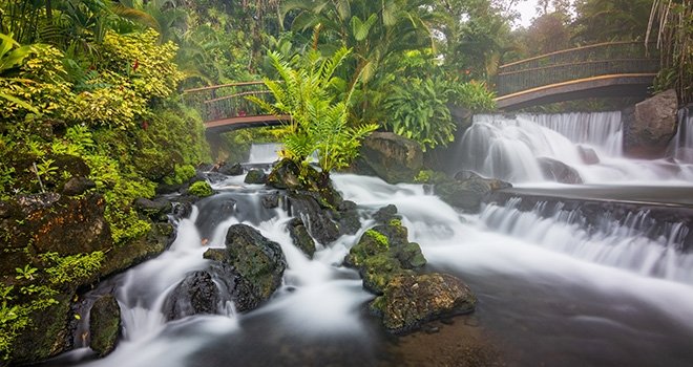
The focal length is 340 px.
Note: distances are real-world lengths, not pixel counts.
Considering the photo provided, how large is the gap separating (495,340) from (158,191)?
654cm

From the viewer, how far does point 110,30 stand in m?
6.87

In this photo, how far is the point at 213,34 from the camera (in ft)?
64.3

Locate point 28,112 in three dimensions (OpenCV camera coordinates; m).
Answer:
(-4.46, -0.99, 4.82)

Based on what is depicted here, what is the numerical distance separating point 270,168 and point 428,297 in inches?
332

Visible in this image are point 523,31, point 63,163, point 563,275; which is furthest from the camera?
point 523,31

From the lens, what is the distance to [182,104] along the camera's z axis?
32.8 ft

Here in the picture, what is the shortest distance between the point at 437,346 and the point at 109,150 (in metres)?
6.12

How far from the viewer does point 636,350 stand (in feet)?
12.0

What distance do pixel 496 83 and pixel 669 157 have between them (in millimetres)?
7599

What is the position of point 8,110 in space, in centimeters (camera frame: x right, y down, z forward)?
(-434, -94, 442)

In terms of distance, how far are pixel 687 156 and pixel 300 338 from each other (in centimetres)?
1379

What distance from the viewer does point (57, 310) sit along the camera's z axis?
3668 mm

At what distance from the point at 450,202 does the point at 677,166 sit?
7.73 m

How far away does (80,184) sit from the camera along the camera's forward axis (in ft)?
14.3

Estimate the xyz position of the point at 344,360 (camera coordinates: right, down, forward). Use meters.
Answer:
(-0.02, 1.88, 3.66)

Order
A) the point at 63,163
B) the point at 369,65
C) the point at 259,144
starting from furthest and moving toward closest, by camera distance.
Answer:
the point at 259,144 → the point at 369,65 → the point at 63,163

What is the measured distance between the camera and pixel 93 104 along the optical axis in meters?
5.60

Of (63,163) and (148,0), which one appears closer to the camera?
(63,163)

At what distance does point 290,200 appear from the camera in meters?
7.07

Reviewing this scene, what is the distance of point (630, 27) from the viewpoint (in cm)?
1553

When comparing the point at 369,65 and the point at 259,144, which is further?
the point at 259,144

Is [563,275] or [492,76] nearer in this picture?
[563,275]
